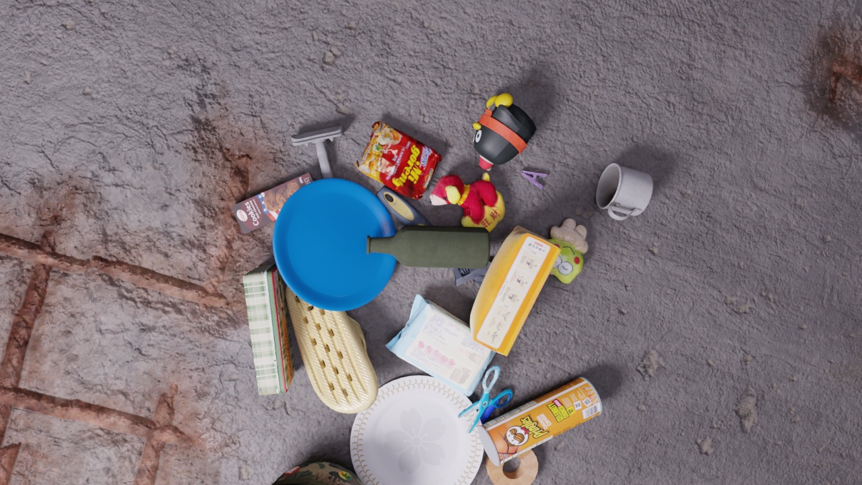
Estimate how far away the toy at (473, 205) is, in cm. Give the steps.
Opposite edges: (431, 202), (504, 202)
Actual span parallel to the image plane ≈ 12.8 cm
Apparent span = 504 - 431 = 73 px
Focal length ≈ 620 px
Depth = focal length * actual span / apparent span = 620 * 12.8 / 73 = 108.7 cm
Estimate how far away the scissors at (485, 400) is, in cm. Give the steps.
Opposite edges: (467, 430), (512, 395)
Actual span parallel to the image plane ≈ 10.3 cm
Apparent span = sqrt((512 - 467)^2 + (430 - 395)^2) = 57 px
Depth = focal length * actual span / apparent span = 620 * 10.3 / 57 = 112.0 cm
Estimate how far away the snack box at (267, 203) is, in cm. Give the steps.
Opposite edges: (234, 215), (312, 180)
Actual span parallel to the image plane ≈ 14.6 cm
Apparent span = sqrt((312 - 234)^2 + (215 - 180)^2) = 85 px
Depth = focal length * actual span / apparent span = 620 * 14.6 / 85 = 106.5 cm
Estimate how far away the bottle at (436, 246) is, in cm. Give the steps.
Opposite edges: (366, 245), (490, 248)
Actual span parallel to the image plane ≈ 21.0 cm
Apparent span = sqrt((490 - 366)^2 + (248 - 245)^2) = 124 px
Depth = focal length * actual span / apparent span = 620 * 21.0 / 124 = 105.0 cm
